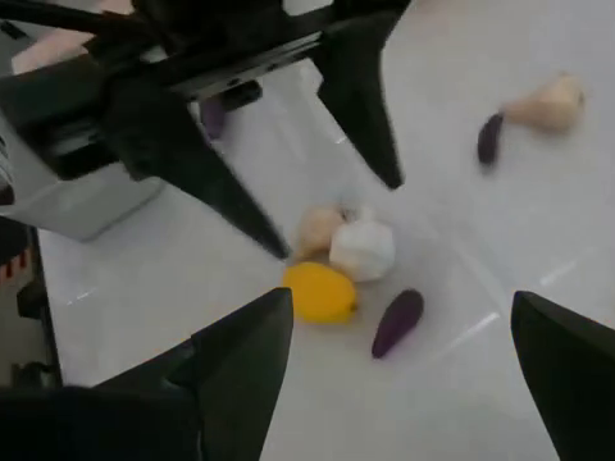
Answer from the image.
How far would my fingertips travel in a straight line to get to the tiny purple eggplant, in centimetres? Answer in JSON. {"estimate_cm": 21.7}
